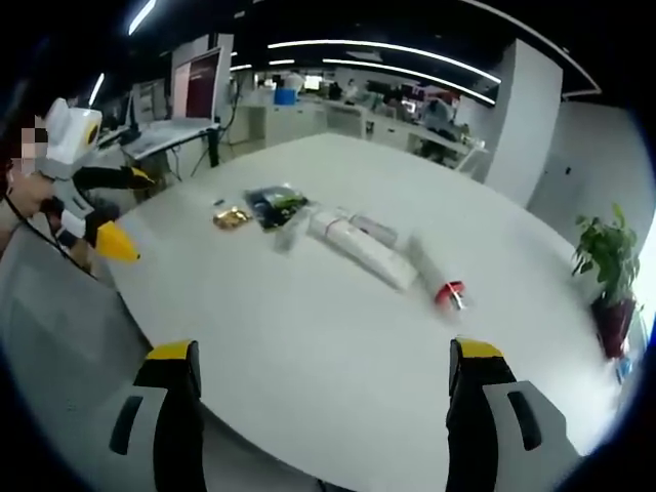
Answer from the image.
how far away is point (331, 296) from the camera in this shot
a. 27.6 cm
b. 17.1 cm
a
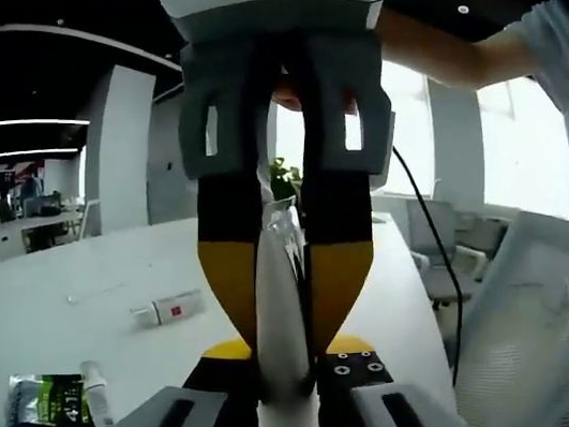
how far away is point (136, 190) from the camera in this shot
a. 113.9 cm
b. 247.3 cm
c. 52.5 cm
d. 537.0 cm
b
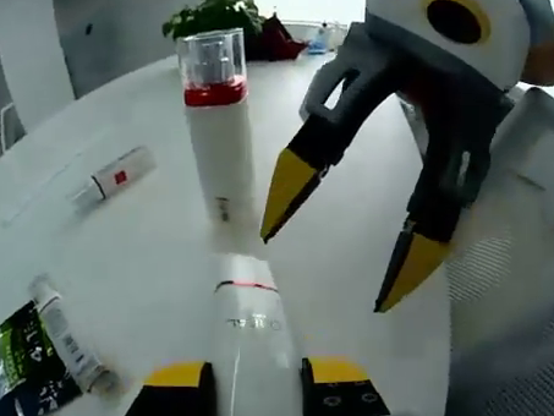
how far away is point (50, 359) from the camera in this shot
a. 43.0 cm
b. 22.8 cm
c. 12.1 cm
c
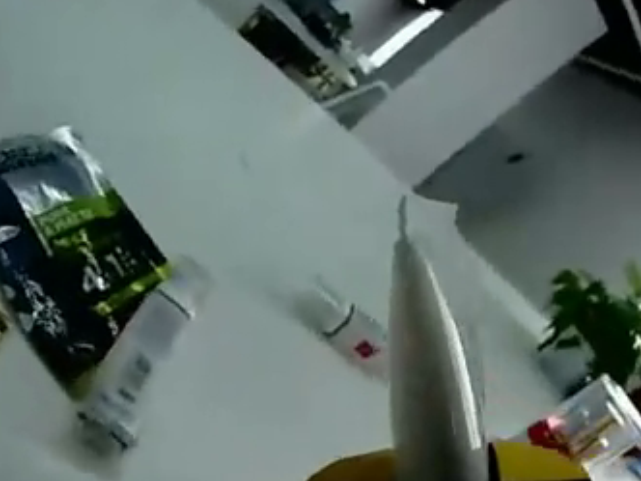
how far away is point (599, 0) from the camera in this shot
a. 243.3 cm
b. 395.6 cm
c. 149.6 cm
a
